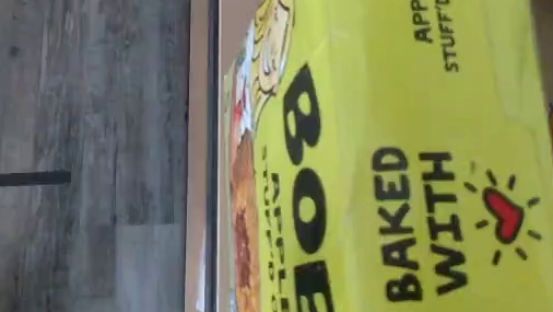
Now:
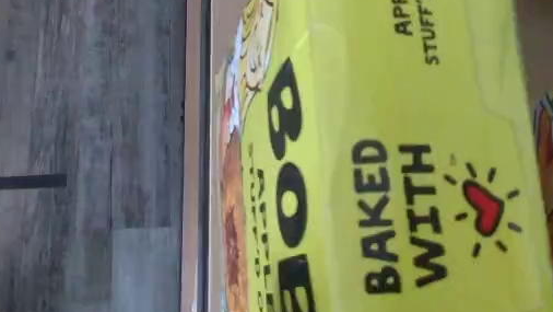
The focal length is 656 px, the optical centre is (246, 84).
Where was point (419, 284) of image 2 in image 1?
[439, 291]
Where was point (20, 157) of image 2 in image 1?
[24, 153]
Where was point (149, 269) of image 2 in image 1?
[153, 266]
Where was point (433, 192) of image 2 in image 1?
[454, 199]
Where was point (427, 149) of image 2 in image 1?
[448, 157]
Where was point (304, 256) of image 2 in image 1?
[322, 262]
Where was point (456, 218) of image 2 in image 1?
[477, 226]
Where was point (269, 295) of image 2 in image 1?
[284, 299]
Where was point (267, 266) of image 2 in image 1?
[282, 270]
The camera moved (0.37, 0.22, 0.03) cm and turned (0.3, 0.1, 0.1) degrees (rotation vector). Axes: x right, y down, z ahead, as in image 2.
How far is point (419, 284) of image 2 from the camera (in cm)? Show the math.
Same point in image 1: (439, 291)
Lens distortion: small
Without the rotation = (439, 291) rotated by (-0.3, -0.1, -0.1) degrees = (438, 294)
Disparity in x = 438 - 419 = 19 px
Pixels from centre = 438 - 246 = 192 px
Depth = (focal length · move right - pixels from centre · move ahead) / disparity = (656 · 0.37 - 192 · 0.03) / 19 = (242.72 - 5.76) / 19 = 236.96 / 19 = 12.5 cm
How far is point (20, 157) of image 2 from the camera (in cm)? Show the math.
Same point in image 1: (24, 153)
Lens distortion: small
Without the rotation = (24, 153) rotated by (-0.3, -0.1, -0.1) degrees = (23, 157)
Disparity in x = 23 - 20 = 3 px, too small to triangulate
Estimated depth ≈ 98.5 cm
